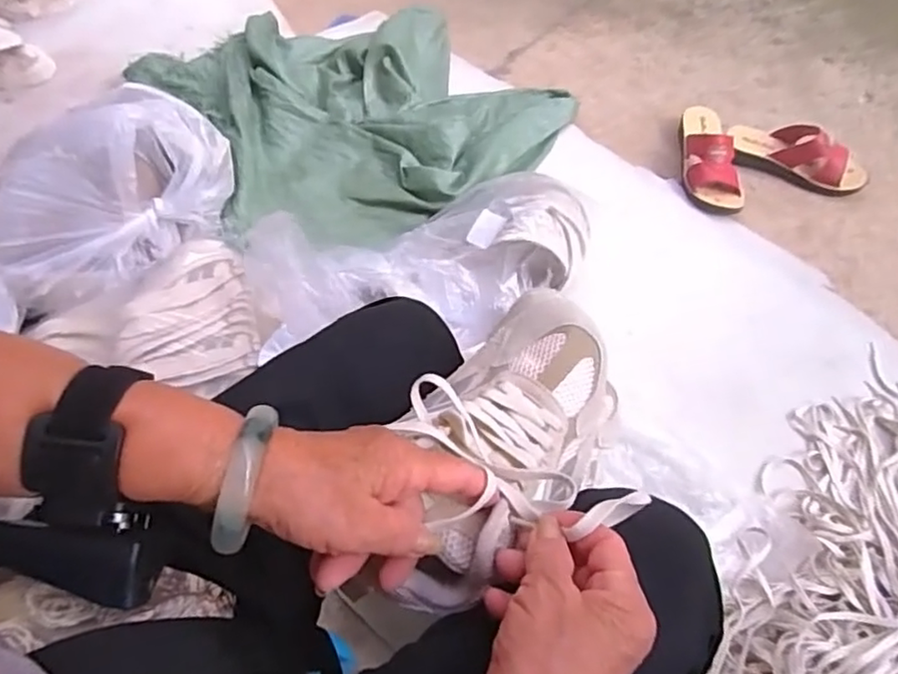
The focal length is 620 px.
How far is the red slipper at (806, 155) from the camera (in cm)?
105.3
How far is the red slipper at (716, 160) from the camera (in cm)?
105.6
